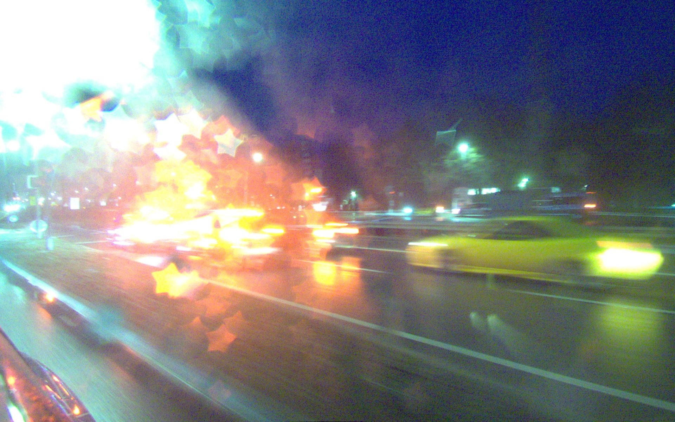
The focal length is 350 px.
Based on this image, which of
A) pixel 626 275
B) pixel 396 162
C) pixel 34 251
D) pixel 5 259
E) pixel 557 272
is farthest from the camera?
pixel 396 162

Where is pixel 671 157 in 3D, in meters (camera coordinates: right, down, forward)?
(18.84, -2.82, 19.47)

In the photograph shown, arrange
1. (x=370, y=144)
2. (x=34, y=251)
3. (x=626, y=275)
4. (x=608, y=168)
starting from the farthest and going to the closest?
(x=370, y=144)
(x=608, y=168)
(x=34, y=251)
(x=626, y=275)

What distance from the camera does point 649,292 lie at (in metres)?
5.83

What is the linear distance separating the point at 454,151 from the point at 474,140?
3.46m

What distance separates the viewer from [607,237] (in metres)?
5.98

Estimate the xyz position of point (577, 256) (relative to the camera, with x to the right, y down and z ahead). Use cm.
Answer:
(432, 79, 618)

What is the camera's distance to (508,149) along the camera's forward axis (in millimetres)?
47158

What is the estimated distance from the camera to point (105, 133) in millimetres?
20841

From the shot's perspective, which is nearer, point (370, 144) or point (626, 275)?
point (626, 275)

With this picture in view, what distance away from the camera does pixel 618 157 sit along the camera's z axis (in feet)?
65.5

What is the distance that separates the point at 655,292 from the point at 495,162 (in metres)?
43.9

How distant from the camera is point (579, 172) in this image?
885 inches

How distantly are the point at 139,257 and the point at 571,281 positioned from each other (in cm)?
1184

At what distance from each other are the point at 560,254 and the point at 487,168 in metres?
42.5

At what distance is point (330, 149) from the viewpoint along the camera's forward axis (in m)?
74.5

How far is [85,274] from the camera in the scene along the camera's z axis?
311 inches

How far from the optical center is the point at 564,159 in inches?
1719

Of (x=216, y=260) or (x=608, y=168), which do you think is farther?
(x=608, y=168)

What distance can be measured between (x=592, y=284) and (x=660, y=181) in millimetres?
23384

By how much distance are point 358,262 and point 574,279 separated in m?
4.99

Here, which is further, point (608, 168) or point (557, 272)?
point (608, 168)

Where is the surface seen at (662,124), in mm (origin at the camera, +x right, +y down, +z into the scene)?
(18239, -4567, 19354)
